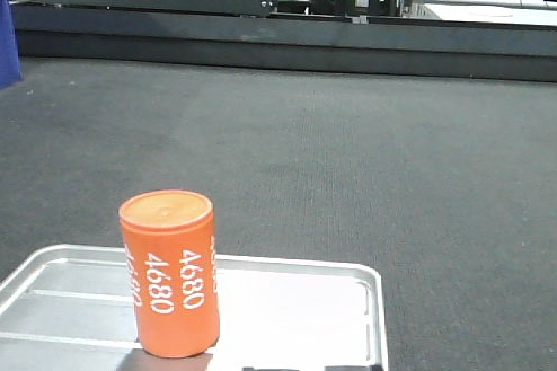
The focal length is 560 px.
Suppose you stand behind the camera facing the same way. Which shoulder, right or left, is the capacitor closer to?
left
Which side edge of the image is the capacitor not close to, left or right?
right
